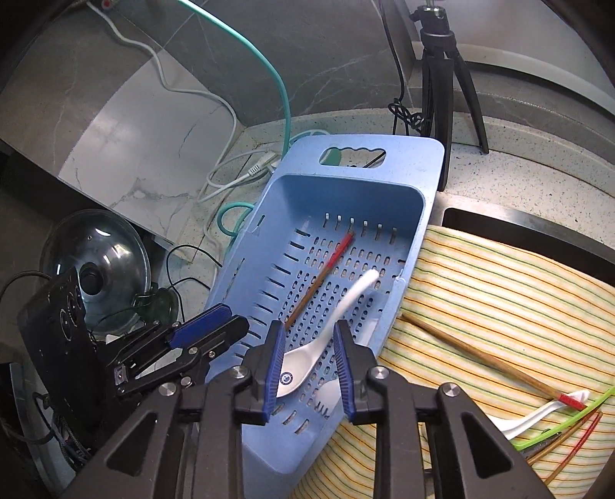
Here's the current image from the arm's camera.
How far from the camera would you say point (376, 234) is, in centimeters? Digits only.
25.0

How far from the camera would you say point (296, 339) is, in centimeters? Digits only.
25.2

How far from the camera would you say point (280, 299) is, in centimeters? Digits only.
28.0

